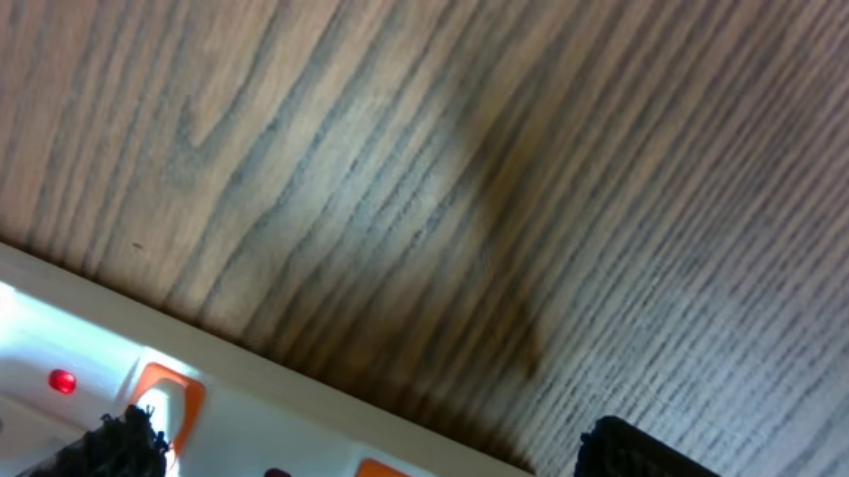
The sideways and vertical offset from the gripper's axis to the small red light is 74 mm to the left and 2 mm up.
Measured along the approach axis, the fingertips are short of the small red light by 16 mm.
